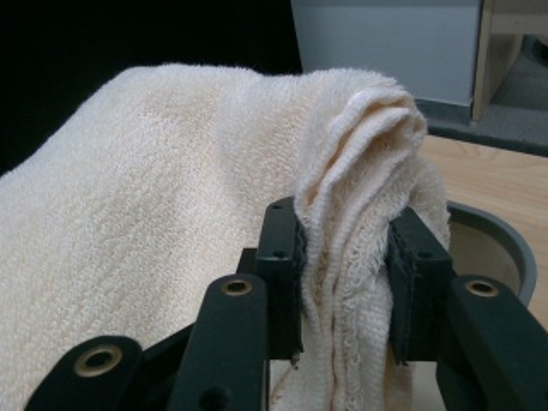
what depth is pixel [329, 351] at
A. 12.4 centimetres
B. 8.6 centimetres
B
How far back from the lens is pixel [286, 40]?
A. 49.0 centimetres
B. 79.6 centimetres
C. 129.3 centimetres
C
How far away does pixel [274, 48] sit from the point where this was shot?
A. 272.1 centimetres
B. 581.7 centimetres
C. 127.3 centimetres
C
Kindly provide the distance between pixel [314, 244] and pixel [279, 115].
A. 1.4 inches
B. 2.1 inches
B
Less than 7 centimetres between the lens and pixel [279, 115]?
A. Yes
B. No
B
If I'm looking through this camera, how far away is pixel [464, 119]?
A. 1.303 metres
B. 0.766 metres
A
